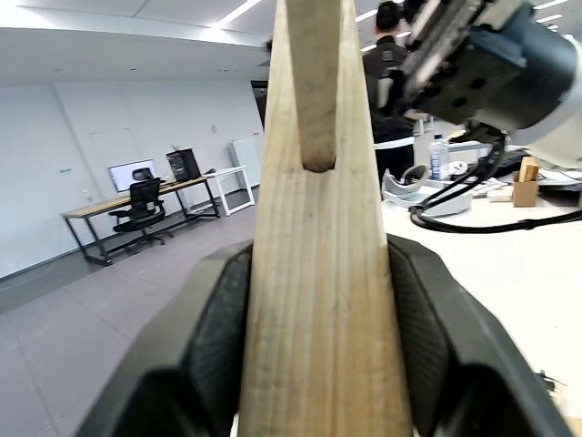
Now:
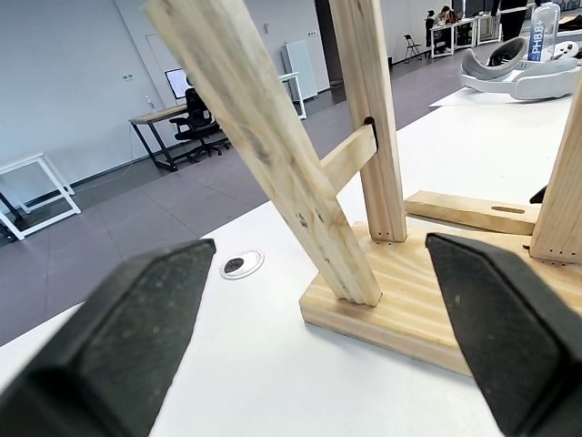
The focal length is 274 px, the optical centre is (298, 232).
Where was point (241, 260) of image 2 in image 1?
hidden
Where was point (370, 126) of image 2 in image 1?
moved
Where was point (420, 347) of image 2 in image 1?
out of view
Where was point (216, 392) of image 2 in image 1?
out of view
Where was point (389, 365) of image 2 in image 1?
out of view
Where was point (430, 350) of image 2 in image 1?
out of view
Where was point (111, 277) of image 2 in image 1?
on the gripper
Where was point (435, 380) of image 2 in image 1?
out of view
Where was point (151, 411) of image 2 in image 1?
on the gripper
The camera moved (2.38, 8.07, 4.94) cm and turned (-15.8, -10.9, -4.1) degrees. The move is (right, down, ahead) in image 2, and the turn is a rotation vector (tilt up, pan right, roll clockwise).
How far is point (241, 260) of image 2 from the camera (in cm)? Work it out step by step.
Match in image 1: hidden, so can't triangulate
Estimated depth ~ 37.7 cm
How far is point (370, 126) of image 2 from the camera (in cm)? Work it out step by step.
Match in image 1: it moved, so can't triangulate
Estimated depth ~ 22.3 cm
